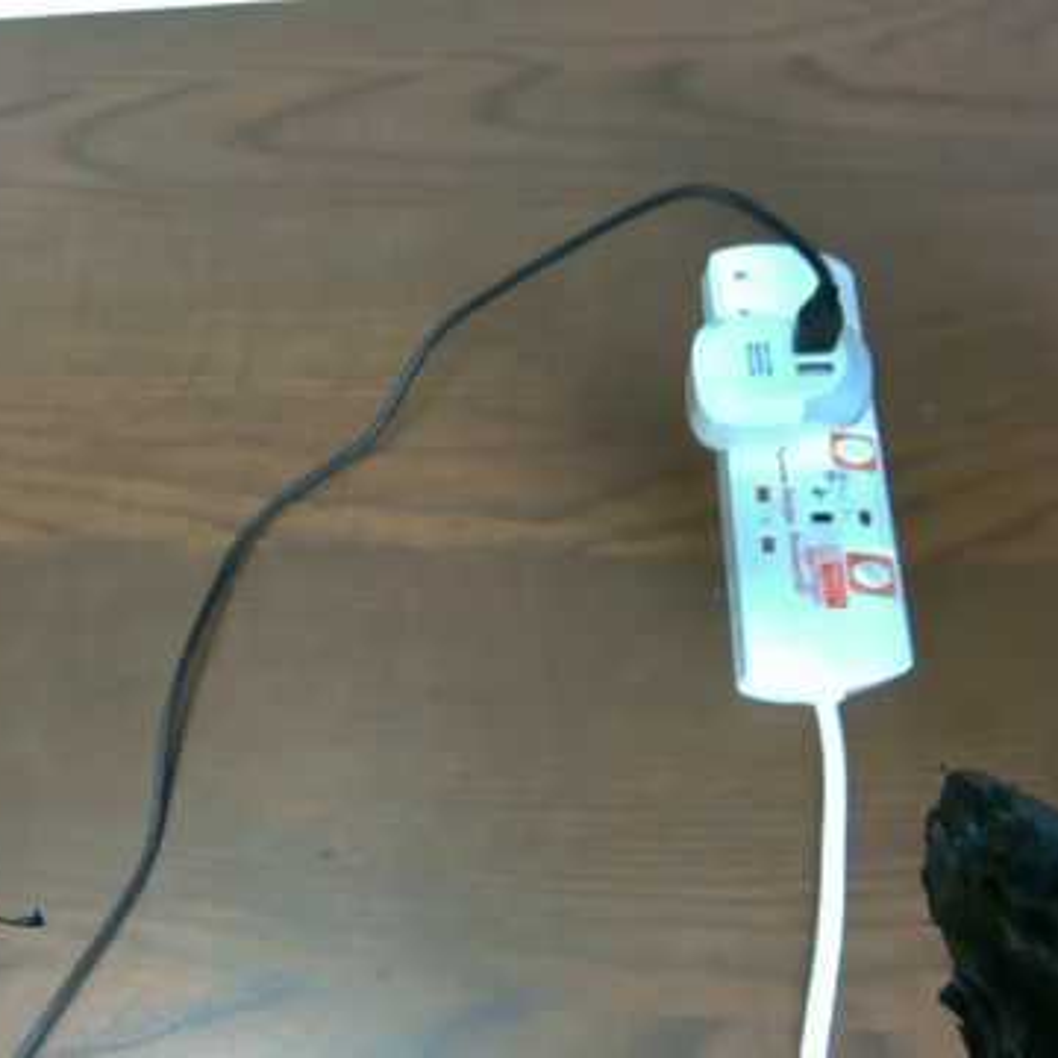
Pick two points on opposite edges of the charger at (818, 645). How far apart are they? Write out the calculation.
Physical size ~ 6.7 cm
Edge pixels: (736, 657), (910, 632)
Apparent size = sqrt((910 - 736)**2 + (657 - 632)**2) = 176 px
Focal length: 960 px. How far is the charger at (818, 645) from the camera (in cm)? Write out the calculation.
Depth = focal length * physical size / apparent size = 960 * 6.7 / 176 = 36.5 cm
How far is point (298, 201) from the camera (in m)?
0.511
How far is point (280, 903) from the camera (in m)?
0.379
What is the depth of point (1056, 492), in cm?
40.4
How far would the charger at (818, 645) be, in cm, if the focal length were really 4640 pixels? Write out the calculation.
Depth = focal length * physical size / apparent size = 4640 * 6.7 / 176 = 176.6 cm
